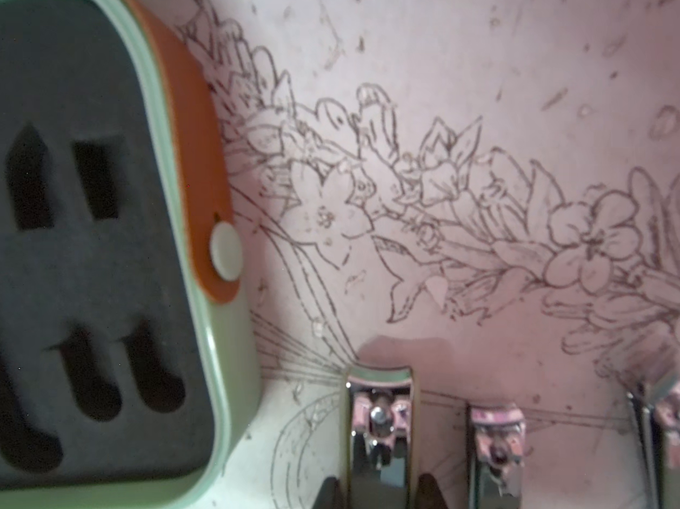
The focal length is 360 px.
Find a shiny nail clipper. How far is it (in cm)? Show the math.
Location: (495, 422)
Edge pixels: (469, 500), (520, 500)
Size in pixels = 520 - 469 = 51 px
Actual size: about 1.2 cm
Depth = focal length * actual size / size in pixels = 360 * 1.2 / 51 = 8.5 cm
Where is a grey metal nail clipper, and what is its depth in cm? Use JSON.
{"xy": [672, 415], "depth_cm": 7.9}
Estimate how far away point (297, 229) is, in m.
0.086
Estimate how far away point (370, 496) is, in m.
0.088
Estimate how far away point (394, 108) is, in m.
0.080
